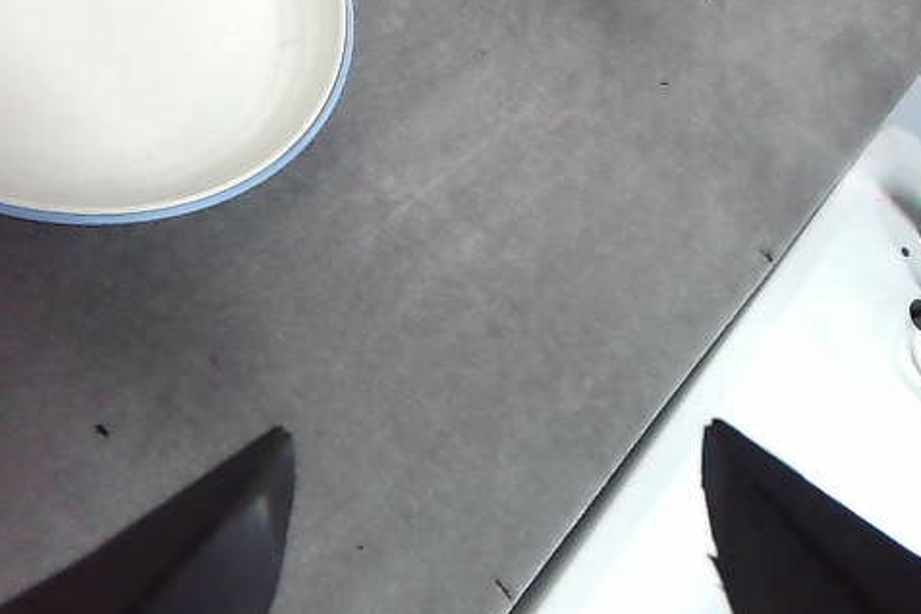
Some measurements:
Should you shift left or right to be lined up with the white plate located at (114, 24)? Left.
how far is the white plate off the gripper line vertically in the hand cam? 3.0cm up.
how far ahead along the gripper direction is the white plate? 24.2cm.
